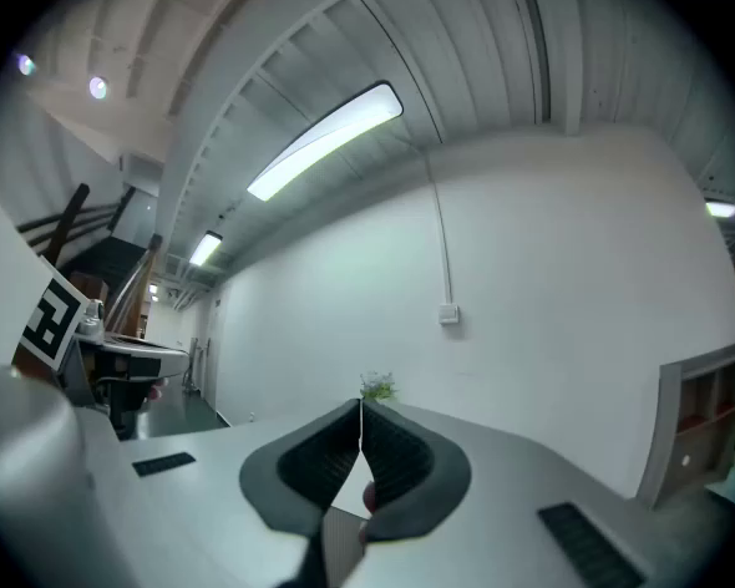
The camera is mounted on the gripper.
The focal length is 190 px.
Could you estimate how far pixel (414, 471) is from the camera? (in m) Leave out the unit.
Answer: 0.059
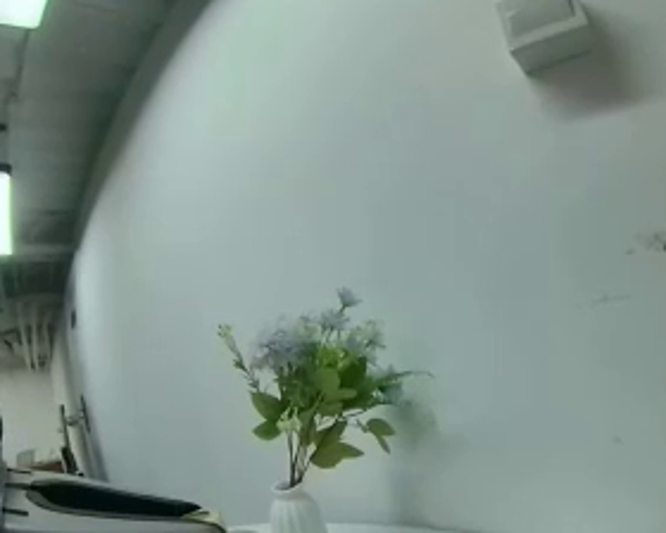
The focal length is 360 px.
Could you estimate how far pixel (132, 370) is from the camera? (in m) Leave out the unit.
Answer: 1.427
